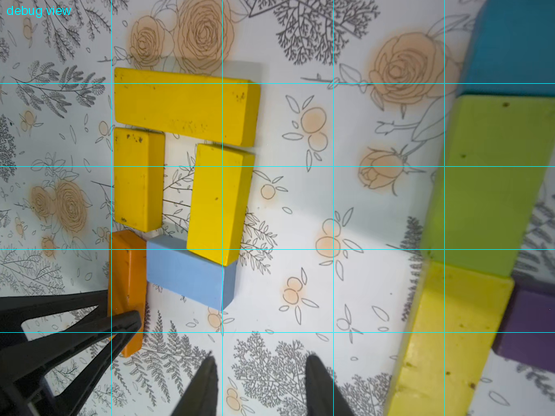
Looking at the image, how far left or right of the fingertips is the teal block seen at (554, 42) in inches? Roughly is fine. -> right: 4 inches
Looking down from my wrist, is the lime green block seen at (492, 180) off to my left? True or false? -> false
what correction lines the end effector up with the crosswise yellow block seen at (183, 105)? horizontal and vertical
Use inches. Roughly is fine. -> left: 2 inches, up: 3 inches
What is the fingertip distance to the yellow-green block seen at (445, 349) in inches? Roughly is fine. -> approx. 3 inches
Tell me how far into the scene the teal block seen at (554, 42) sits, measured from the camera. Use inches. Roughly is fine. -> approx. 3 inches
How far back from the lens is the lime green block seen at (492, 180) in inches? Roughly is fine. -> approx. 4 inches
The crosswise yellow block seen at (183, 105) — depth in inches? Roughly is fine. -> approx. 6 inches
